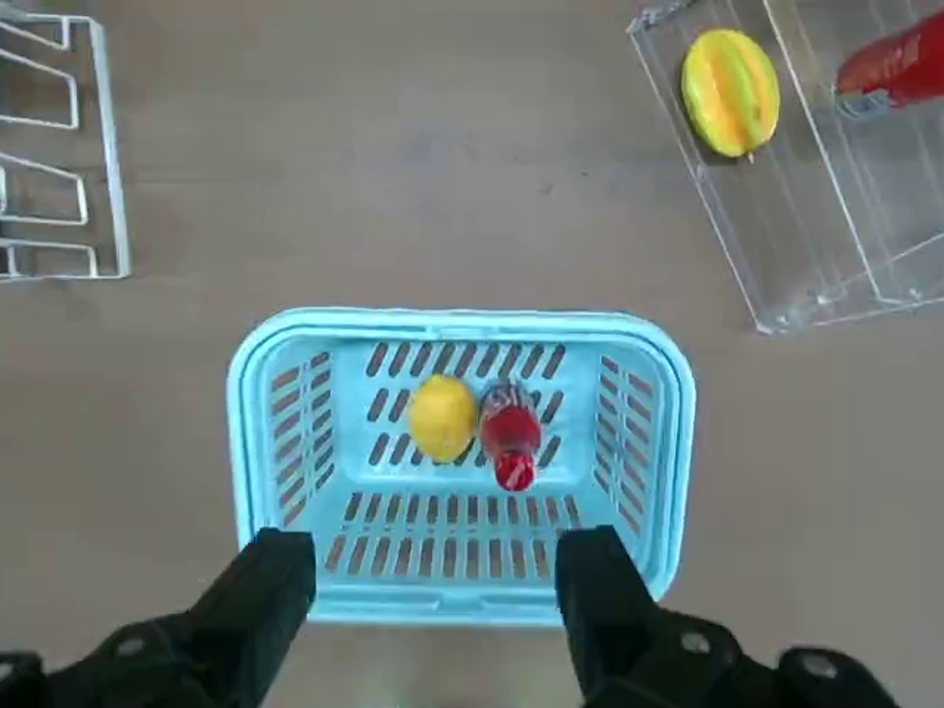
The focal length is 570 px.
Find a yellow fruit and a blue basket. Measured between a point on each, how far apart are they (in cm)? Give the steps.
Yellow fruit: pixel (729, 77), depth ≈ 45.7 cm
Blue basket: pixel (421, 542), depth ≈ 49.3 cm
Difference across the image ≈ 46.1 cm
Depth difference = 49.3 - 45.7 = 3.6 cm
Total distance = √(difference across the image² + depth difference²) = √(46.1² + 3.6²) = 46.2 cm
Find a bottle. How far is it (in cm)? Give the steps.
Position in the image: (509, 428)
Opposite edges: (480, 435), (540, 435)
Size in the image = 540 - 480 = 60 px
Actual size ≈ 4.8 cm
Depth = focal length · actual size / size in the image = 570 · 4.8 / 60 = 45.6 cm
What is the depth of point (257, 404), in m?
0.401
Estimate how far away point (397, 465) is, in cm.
58.7
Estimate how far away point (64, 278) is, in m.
0.548
